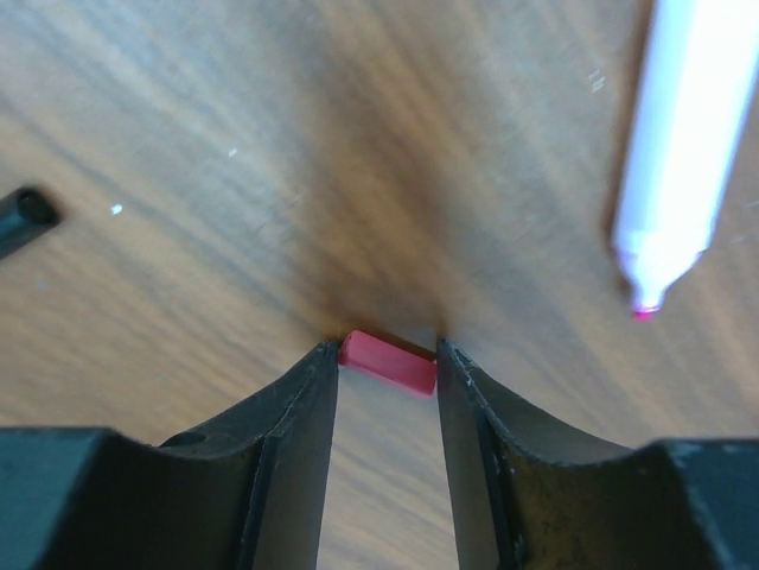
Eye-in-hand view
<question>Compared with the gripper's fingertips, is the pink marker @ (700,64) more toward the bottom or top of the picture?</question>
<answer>Top</answer>
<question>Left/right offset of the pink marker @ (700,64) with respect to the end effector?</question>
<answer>Right: 2.7 inches</answer>
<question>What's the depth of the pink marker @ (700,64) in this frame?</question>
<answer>About 4.0 inches</answer>
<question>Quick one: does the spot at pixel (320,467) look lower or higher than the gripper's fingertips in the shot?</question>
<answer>Lower</answer>
